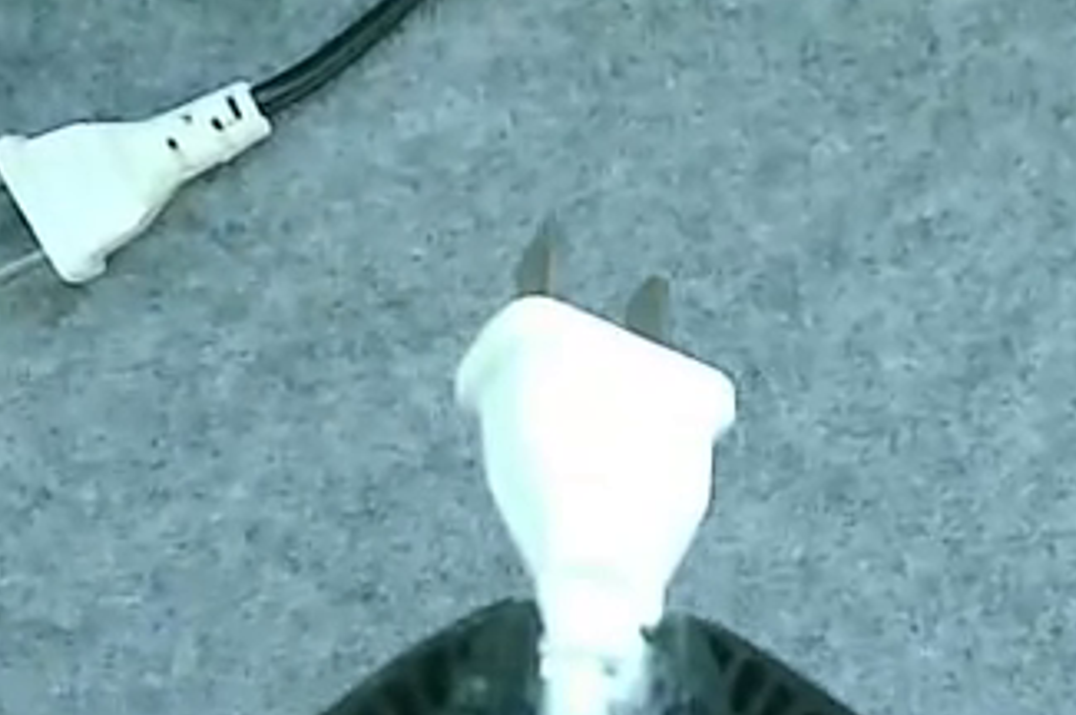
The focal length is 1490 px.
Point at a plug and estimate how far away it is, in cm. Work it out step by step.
Pixel: (91, 187)
Edges: (86, 124), (115, 250)
Size in pixels = √((115 - 86)² + (250 - 124)²) = 129 px
Physical size ≈ 1.9 cm
Distance = focal length × physical size / size in pixels = 1490 × 1.9 / 129 = 21.9 cm
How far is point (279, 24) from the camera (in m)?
0.232
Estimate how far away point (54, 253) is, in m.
0.221
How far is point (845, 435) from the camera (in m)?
0.249
